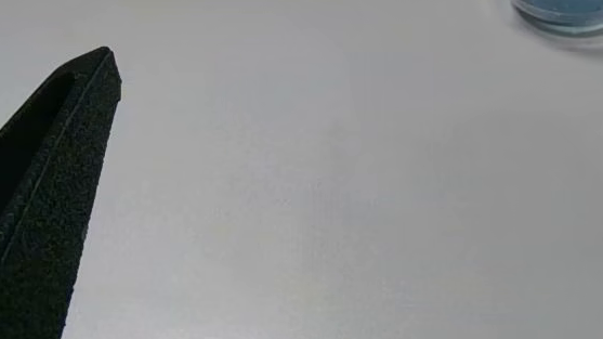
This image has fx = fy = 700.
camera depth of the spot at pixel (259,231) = 33.3 centimeters
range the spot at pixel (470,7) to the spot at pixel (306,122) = 11.8 centimeters
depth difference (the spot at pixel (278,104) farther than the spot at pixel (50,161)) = 27.9 centimeters
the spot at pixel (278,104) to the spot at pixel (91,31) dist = 14.8 centimeters
